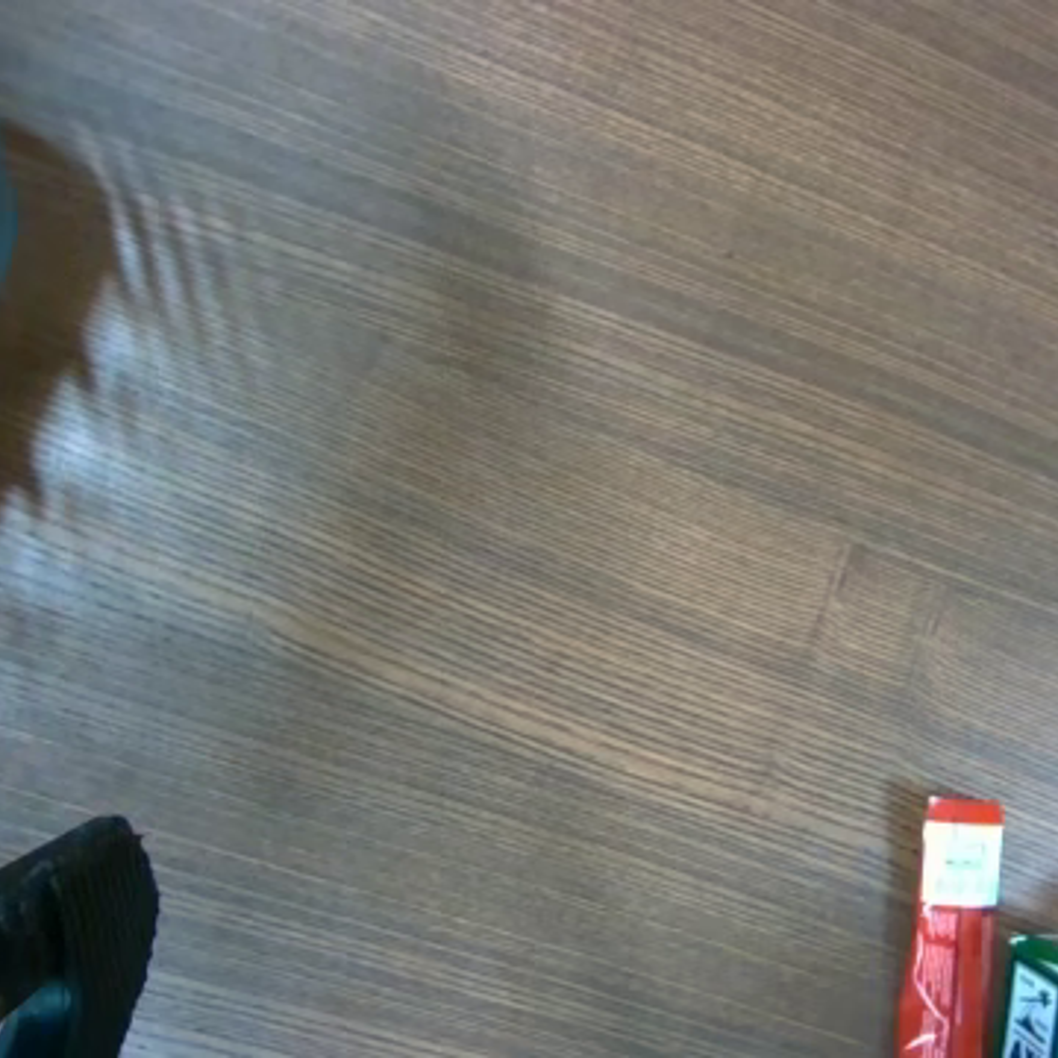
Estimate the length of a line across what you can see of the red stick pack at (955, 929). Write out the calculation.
Physical size ≈ 2.6 cm
Edges: (916, 927), (995, 933)
Size in pixels = √((995 - 916)² + (933 - 927)²) = 79 px
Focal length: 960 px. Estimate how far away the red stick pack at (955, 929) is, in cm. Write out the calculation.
Depth = focal length × physical size / size in pixels = 960 × 2.6 / 79 = 31.6 cm
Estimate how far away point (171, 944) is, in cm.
26.7
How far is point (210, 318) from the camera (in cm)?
29.1
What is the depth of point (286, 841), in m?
0.276
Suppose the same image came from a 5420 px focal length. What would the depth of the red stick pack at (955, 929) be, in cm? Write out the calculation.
Depth = focal length × physical size / size in pixels = 5420 × 2.6 / 79 = 178.4 cm
